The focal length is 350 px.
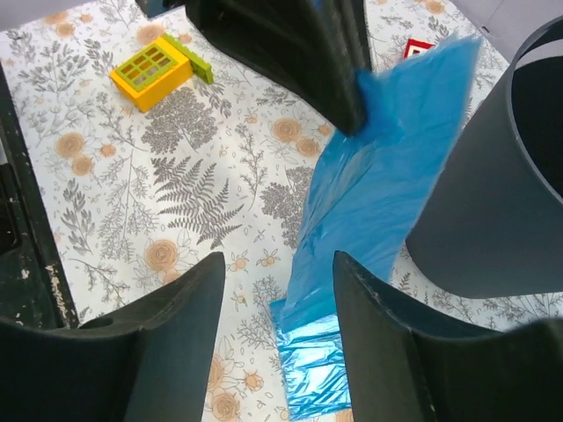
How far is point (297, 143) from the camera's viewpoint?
480 millimetres

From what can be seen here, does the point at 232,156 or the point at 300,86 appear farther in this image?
the point at 232,156

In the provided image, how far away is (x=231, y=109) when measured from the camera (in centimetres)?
49.9

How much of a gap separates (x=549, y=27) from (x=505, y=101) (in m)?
0.075

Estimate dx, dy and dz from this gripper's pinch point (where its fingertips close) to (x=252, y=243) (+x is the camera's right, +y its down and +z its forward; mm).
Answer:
(-36, 17, 282)

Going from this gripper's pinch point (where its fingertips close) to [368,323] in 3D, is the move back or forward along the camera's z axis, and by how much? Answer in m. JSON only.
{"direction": "back", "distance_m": 0.060}

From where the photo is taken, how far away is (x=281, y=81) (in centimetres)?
14.2

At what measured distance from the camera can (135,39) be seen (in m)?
0.546

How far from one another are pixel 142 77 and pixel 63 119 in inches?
5.19

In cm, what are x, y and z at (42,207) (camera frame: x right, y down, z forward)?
(-31.4, -0.9, 44.9)

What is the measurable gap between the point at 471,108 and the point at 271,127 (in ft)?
0.969

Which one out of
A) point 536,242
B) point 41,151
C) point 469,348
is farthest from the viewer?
point 41,151

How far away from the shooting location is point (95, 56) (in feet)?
1.750

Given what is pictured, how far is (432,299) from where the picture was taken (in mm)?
409

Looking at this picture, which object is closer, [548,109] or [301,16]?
[301,16]

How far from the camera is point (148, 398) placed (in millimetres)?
67

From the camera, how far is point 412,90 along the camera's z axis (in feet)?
0.415

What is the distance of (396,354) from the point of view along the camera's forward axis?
67 mm

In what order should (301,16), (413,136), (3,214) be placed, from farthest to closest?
1. (3,214)
2. (413,136)
3. (301,16)

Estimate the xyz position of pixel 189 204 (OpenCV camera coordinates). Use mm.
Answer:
(-120, -14, 449)

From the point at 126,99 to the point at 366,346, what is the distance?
0.526 m

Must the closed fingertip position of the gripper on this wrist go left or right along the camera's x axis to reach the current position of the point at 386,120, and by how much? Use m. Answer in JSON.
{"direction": "right", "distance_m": 0.041}

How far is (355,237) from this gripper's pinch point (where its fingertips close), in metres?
0.050

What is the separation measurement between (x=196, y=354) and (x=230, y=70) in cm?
50.1

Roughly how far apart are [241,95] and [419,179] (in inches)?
16.02

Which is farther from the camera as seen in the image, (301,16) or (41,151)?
(41,151)

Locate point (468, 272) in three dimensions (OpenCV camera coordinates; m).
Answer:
(0.178, 0.055, 0.328)
